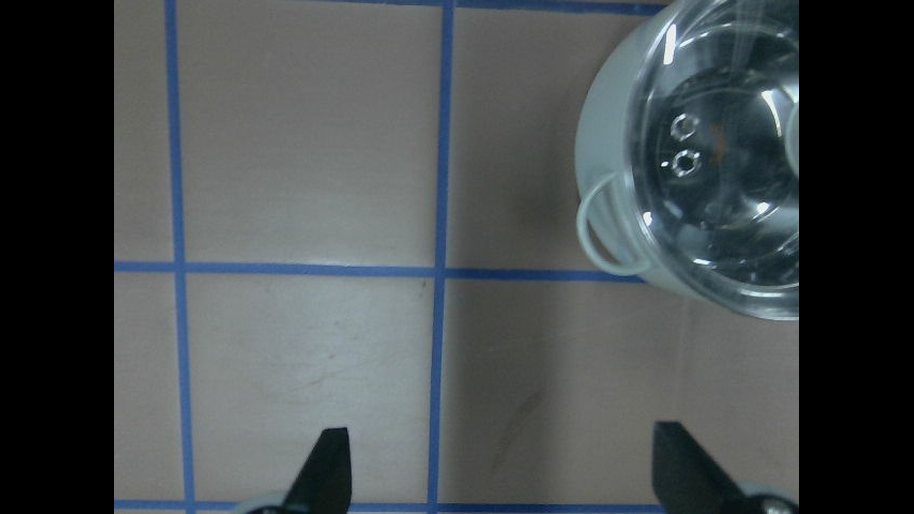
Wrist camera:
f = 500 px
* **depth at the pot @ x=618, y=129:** 331 millimeters
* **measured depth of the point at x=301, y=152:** 443 millimeters
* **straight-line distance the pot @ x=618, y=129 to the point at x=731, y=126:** 142 millimeters
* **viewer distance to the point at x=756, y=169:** 412 millimeters
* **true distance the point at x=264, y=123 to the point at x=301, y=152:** 41 millimeters
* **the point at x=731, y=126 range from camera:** 408 millimeters
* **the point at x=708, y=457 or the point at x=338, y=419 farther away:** the point at x=338, y=419
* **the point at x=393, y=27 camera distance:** 430 millimeters
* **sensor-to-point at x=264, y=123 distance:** 439 millimeters
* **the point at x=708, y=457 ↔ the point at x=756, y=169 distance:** 364 millimeters
